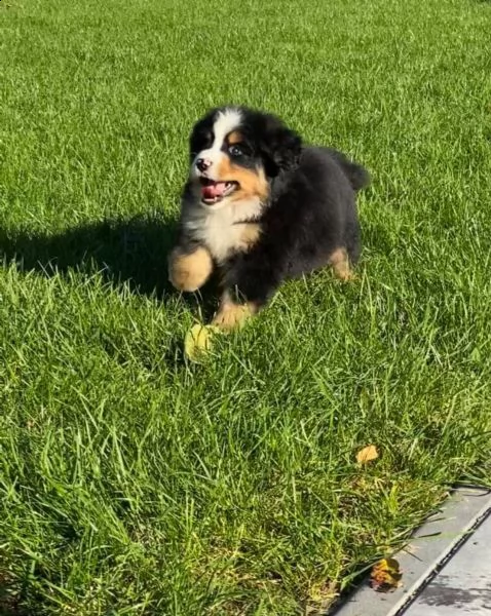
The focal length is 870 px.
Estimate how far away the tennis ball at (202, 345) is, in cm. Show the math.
Endpoints: (197, 323), (197, 362)
True span ≈ 13.2 cm
Span in the image = 362 − 323 = 39 px
Depth = focal length × true span ÷ span in the image = 870 × 13.2 ÷ 39 = 294.5 cm
